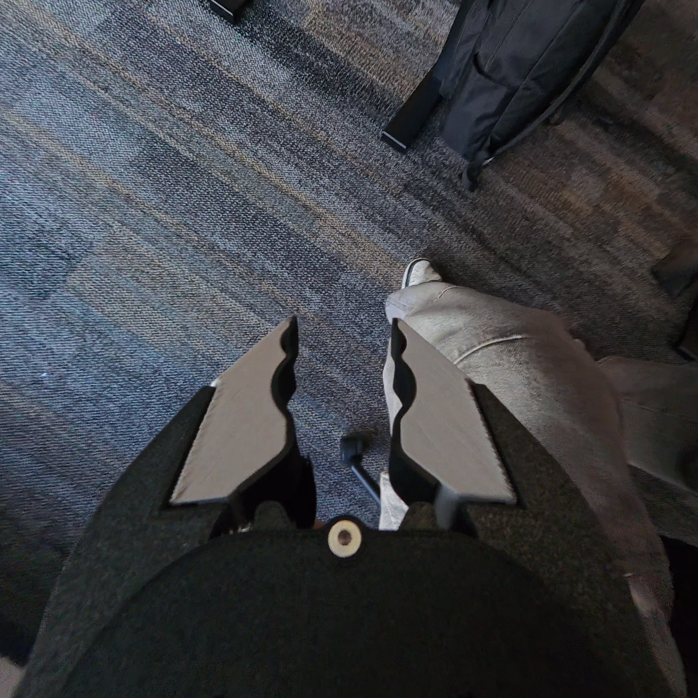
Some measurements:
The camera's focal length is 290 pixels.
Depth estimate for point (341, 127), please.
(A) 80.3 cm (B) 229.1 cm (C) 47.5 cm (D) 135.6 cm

A

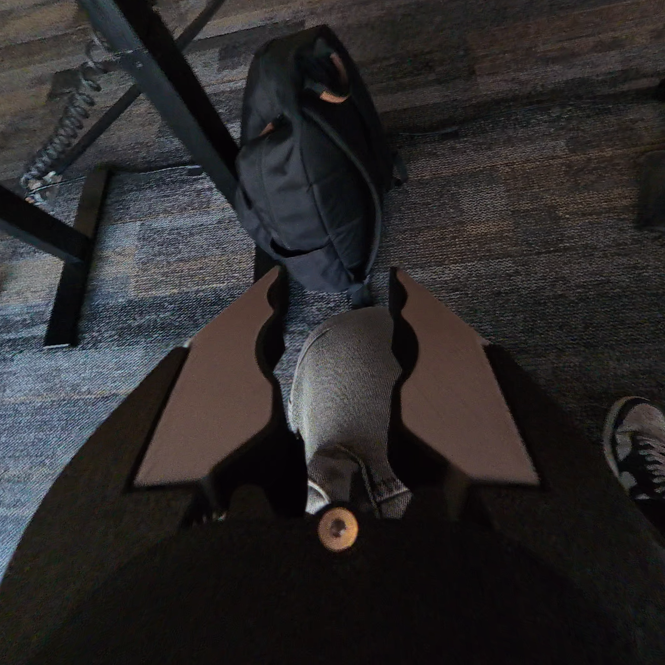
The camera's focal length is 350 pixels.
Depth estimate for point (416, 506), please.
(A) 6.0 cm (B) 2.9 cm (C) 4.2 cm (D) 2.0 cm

A

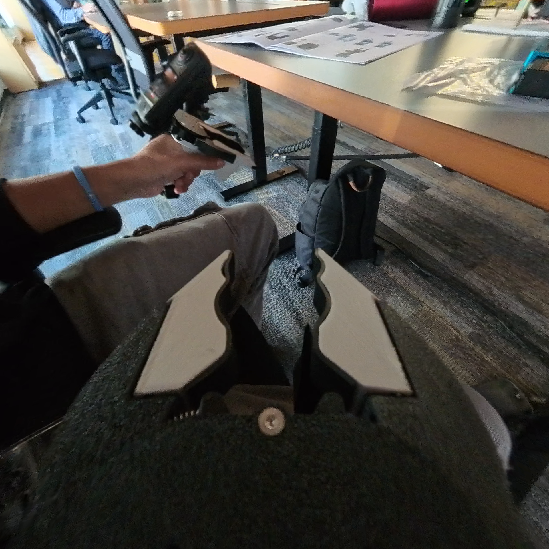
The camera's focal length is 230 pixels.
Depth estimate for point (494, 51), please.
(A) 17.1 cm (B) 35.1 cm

B

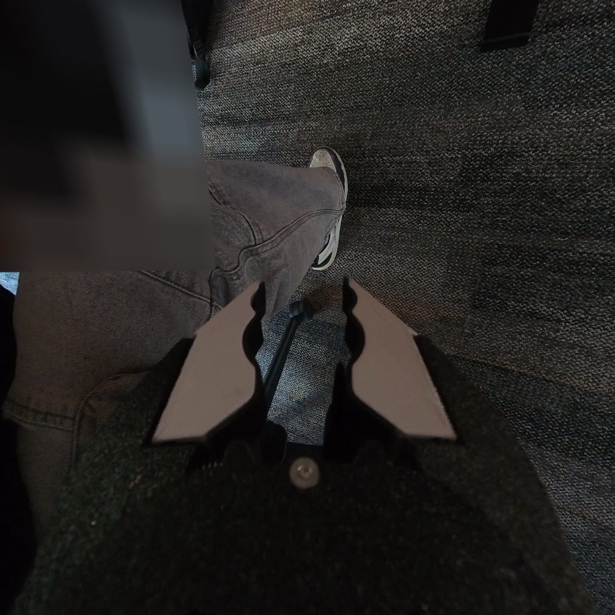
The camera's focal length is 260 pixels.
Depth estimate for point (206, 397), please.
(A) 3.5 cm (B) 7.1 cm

B

